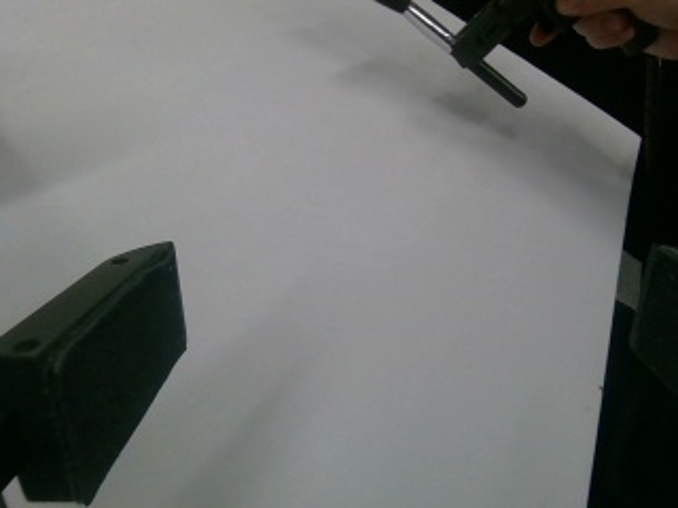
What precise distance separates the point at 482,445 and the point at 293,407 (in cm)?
8.2

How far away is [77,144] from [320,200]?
11.9 centimetres

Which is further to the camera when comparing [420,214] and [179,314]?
[420,214]

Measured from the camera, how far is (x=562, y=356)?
0.794 feet

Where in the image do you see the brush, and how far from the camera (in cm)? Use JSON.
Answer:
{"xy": [462, 49], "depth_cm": 33.5}

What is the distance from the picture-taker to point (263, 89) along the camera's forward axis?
0.301 m

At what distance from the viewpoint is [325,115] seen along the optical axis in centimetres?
30.9

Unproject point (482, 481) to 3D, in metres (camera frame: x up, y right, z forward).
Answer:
(-0.091, 0.057, 0.180)

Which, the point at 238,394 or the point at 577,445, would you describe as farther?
the point at 577,445

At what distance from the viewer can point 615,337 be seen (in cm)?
27.0

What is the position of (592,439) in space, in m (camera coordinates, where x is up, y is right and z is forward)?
(-0.089, 0.121, 0.213)

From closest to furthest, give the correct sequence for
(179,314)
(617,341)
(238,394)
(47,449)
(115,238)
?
(47,449), (179,314), (238,394), (115,238), (617,341)

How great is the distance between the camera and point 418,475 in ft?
0.568

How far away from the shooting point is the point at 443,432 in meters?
0.188

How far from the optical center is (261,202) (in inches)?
9.31

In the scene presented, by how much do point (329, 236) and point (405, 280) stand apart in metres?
0.046

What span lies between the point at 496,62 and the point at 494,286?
0.332m

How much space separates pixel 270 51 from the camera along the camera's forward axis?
335 millimetres
